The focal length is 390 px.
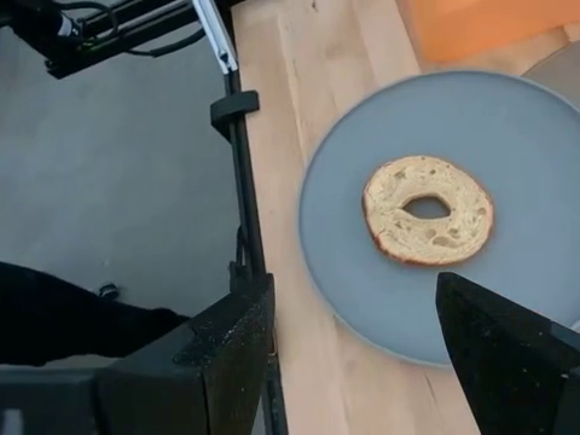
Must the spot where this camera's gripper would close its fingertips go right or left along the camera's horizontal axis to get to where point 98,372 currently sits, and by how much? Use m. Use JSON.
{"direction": "left", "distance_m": 0.038}

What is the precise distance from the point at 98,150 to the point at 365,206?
169.7 cm

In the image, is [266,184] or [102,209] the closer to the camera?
[266,184]

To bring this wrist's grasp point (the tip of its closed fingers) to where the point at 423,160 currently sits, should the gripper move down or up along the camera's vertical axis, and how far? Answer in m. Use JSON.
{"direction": "up", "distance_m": 0.070}

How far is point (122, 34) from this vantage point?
0.56 m

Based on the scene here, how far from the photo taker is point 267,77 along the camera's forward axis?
45.9cm

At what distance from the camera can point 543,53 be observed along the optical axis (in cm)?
35.0

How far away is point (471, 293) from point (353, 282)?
0.842 feet

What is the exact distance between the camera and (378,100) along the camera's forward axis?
1.276 feet

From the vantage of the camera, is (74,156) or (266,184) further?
(74,156)

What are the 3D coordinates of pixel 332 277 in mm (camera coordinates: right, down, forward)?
(39, 53, 348)

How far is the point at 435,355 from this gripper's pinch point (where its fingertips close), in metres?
0.23

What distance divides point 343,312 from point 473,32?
282 mm

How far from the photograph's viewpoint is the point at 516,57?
0.36 meters

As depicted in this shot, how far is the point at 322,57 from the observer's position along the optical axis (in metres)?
0.44

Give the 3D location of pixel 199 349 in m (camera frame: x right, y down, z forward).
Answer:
(-0.014, 0.022, 0.065)

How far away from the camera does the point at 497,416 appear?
73mm

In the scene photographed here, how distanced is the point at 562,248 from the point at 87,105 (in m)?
2.04

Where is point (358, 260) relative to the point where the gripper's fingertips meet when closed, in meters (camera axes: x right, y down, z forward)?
(0.041, 0.019, 0.237)

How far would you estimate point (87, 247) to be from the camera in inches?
63.13

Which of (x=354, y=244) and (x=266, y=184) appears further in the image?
(x=266, y=184)

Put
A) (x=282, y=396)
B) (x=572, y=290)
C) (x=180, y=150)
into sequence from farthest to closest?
(x=180, y=150), (x=282, y=396), (x=572, y=290)

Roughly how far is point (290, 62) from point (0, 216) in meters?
1.88

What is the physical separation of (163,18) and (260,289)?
1.801ft

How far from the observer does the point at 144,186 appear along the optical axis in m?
1.60

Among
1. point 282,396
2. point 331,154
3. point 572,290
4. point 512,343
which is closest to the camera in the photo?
point 512,343

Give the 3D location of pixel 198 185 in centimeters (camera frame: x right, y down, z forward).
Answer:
(-33.8, -12.0, 151.2)
